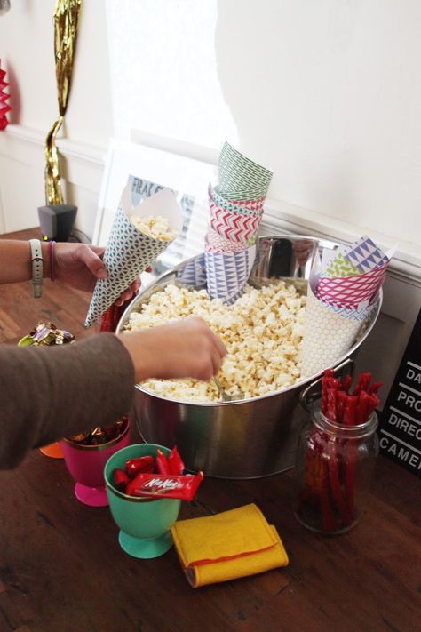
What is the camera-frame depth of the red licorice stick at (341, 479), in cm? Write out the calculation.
Edge pixels: (336, 438), (334, 532)
Actual span across the view ≈ 13.6 cm
Span in the image = √((336 - 334)² + (532 - 438)²) = 94 px
Focal length ≈ 490 px
Depth = focal length × actual span / span in the image = 490 × 13.6 / 94 = 70.9 cm
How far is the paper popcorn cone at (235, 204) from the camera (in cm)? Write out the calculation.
Edge pixels: (208, 194), (262, 210)
Actual span across the view ≈ 11.2 cm
Span in the image = √((262 - 208)² + (210 - 194)²) = 56 px
Depth = focal length × actual span / span in the image = 490 × 11.2 / 56 = 98.0 cm
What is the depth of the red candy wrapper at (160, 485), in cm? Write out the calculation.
Edge pixels: (127, 487), (199, 486)
Actual span across the view ≈ 9.2 cm
Span in the image = √((199 - 127)² + (487 - 486)²) = 72 px
Depth = focal length × actual span / span in the image = 490 × 9.2 / 72 = 62.6 cm
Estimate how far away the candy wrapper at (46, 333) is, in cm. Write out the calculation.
Edge pixels: (19, 340), (74, 339)
Actual span across the view ≈ 9.5 cm
Span in the image = √((74 - 19)² + (340 - 339)²) = 55 px
Depth = focal length × actual span / span in the image = 490 × 9.5 / 55 = 84.6 cm
